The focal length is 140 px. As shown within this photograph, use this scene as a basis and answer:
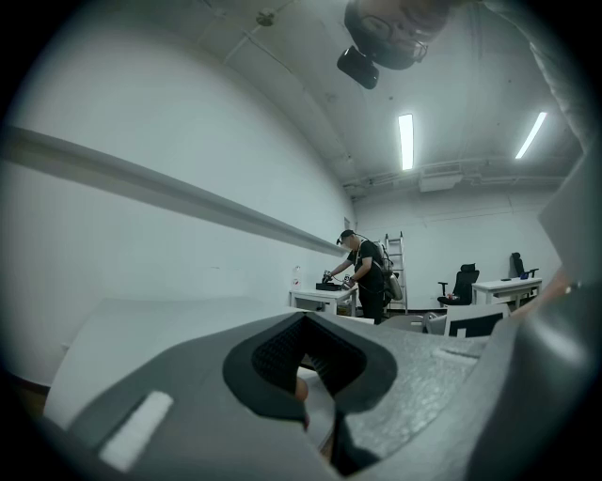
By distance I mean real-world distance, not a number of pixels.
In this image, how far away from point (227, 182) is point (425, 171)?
139.21 inches

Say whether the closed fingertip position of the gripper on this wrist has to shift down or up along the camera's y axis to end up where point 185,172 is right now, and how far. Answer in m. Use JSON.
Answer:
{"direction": "up", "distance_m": 0.491}

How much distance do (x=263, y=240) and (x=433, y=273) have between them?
3.443 meters

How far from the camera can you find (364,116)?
1.649 meters

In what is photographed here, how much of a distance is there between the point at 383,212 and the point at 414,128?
2.034 m

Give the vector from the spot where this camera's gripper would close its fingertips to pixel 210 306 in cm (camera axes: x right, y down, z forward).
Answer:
(-54.6, 32.4, 58.8)

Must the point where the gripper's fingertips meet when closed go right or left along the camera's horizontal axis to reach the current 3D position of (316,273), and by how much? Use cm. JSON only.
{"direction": "right", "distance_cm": 18.8}

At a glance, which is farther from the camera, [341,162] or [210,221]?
[341,162]

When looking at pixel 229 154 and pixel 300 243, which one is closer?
pixel 229 154

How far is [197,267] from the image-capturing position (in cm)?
81.7

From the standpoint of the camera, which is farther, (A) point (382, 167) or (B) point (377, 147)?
(A) point (382, 167)

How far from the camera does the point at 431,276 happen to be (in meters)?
2.412

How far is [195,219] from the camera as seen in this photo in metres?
0.835

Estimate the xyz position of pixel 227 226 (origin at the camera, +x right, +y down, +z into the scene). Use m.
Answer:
(-0.594, -0.119, 1.033)

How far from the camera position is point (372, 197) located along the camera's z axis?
349.2 cm

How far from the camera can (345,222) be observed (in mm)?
3002

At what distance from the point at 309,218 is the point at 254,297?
3.765 ft

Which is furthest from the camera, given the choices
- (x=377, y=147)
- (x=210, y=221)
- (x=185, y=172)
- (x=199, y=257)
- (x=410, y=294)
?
(x=410, y=294)

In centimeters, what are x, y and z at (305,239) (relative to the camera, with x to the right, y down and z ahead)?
(3.0, -3.9, 188.5)

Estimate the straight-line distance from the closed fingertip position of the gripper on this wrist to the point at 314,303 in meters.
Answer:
1.918

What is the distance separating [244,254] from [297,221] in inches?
28.19

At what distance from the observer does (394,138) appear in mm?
1927

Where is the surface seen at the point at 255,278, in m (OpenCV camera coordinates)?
(-0.419, 0.323, 1.196)

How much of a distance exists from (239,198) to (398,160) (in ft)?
10.264

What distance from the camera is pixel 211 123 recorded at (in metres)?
0.797

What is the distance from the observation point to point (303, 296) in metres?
1.414

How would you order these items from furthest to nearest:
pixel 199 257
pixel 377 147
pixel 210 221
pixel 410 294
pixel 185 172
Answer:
pixel 410 294, pixel 377 147, pixel 210 221, pixel 199 257, pixel 185 172
